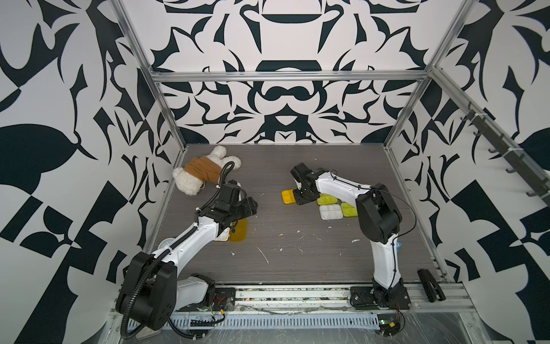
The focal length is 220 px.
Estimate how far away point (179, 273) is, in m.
0.47
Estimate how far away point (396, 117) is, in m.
1.14
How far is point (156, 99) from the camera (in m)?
1.02
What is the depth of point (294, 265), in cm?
83.4
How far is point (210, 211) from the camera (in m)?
0.64
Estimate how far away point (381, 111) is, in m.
1.12
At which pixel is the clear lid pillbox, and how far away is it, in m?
(327, 212), 0.961 m
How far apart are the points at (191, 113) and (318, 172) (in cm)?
75.3
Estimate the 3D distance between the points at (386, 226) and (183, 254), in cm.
48.5
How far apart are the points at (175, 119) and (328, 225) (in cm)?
92.6
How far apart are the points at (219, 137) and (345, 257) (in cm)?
88.2
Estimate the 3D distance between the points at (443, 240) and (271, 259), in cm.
70.9
